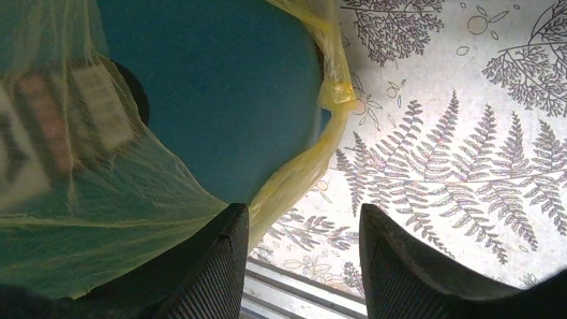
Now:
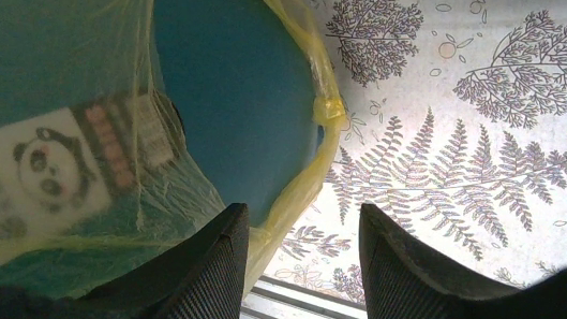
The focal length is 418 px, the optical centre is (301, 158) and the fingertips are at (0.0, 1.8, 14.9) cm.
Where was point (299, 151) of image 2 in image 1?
[300, 136]
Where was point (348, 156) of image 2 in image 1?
[362, 142]
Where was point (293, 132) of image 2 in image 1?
[294, 116]
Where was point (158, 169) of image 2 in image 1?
[112, 149]
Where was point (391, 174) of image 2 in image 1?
[409, 164]
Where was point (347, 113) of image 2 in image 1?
[363, 95]
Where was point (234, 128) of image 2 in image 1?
[219, 106]
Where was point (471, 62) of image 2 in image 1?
[504, 40]
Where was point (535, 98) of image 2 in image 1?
out of view
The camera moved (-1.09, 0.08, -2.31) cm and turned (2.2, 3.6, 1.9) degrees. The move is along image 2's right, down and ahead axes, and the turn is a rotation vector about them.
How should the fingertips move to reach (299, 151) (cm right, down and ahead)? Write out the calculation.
Same point in image 1: (300, 136)
Lens distortion: small
With the camera's turn undone = (300, 136) rotated by (-2.2, -3.6, -1.9) degrees = (273, 153)
Parallax in x = 273 - 299 = -26 px
Pixels from centre = 273 - 301 = -28 px
Depth = (focal length · move right - pixels from centre · move ahead) / parallax = (418 · (-1.09) - (-28) · (-2.31)) / (-26) = (-455.62 - 64.68) / (-26) = -520.3 / (-26) = 20.0 cm
Right of the camera = (x - centre x) · depth / focal length = (299 - 301) · 20.0 / 418 = -0.1 cm
Down from the camera = (y - centre y) · depth / focal length = (151 - 158) · 20.0 / 418 = -0.3 cm
From the fingertips = (right, down, depth) - fingertips = (-0.1, -0.3, 20.0) - (0.0, 1.8, 14.9) = (-0.1, -2.1, 5.1) cm
Between the fingers? no
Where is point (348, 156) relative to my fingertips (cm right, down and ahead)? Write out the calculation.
Same point in image 1: (362, 142)
Lens distortion: small, but the shift is too small to rely on once the turn is undone
Depth by eye ≈ 28.8 cm
Right of the camera = (x - centre x) · depth / focal length = (348 - 301) · 28.8 / 418 = 3.2 cm
Down from the camera = (y - centre y) · depth / focal length = (156 - 158) · 28.8 / 418 = -0.1 cm
From the fingertips = (right, down, depth) - fingertips = (3.2, -0.1, 28.8) - (0.0, 1.8, 14.9) = (3.2, -1.9, 13.9) cm
Between the fingers? no
